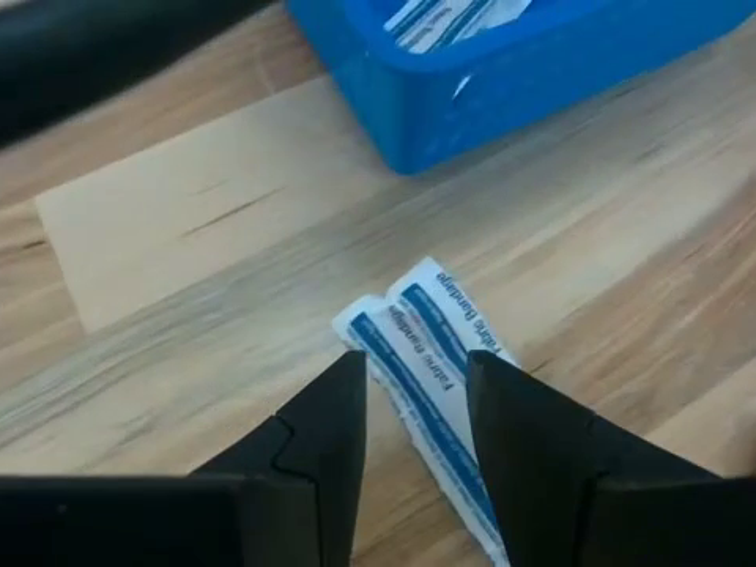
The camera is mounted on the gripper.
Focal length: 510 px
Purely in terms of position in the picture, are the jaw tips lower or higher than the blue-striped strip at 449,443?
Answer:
higher
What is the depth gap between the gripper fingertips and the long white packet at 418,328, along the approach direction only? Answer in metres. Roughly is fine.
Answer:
0.02
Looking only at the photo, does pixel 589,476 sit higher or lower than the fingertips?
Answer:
lower
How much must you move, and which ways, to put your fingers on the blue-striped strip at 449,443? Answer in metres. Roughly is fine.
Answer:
right by 0.01, down by 0.02, forward by 0.01
